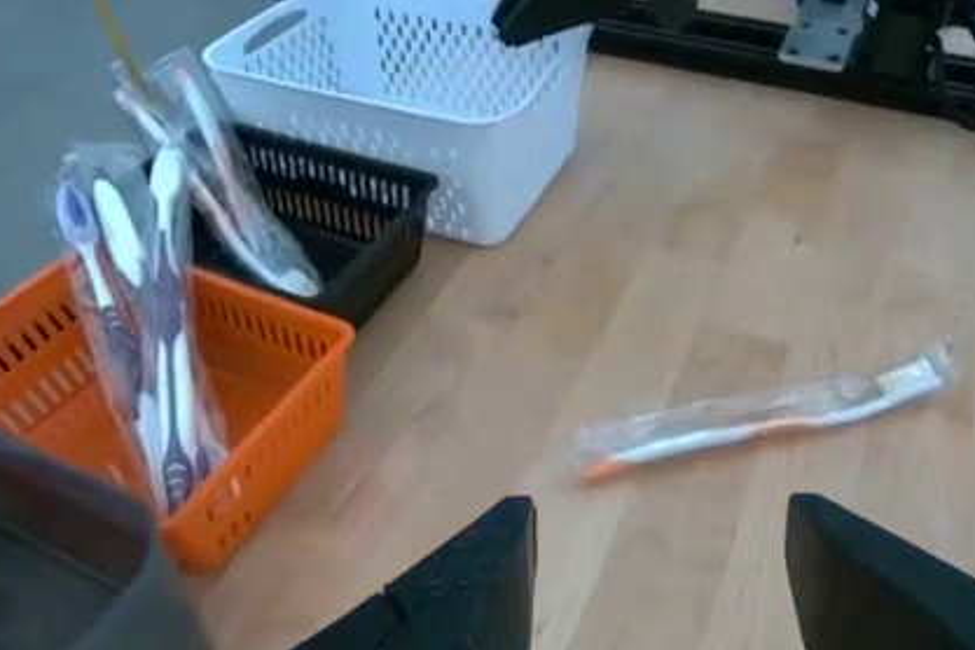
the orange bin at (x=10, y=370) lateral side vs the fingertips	Left.
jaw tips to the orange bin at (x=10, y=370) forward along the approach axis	216 millimeters.
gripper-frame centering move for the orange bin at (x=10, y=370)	Left: 265 millimeters and down: 50 millimeters.
